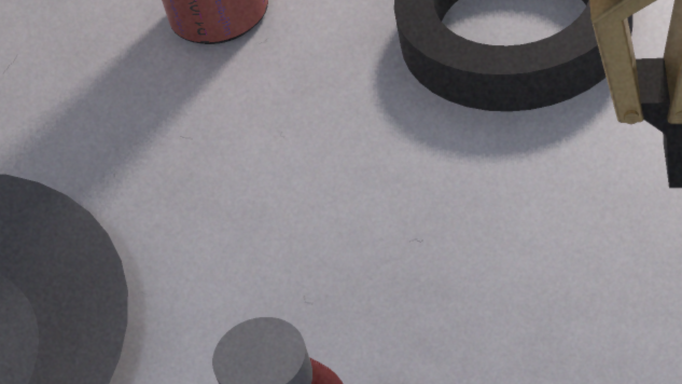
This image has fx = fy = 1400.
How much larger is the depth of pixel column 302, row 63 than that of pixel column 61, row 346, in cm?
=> about 11cm
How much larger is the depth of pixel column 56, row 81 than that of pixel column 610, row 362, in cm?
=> about 17cm
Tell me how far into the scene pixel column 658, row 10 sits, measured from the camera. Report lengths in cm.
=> about 68cm
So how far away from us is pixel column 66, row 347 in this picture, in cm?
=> about 59cm
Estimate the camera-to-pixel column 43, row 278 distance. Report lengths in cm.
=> about 62cm
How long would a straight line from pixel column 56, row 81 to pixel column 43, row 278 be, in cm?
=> about 14cm
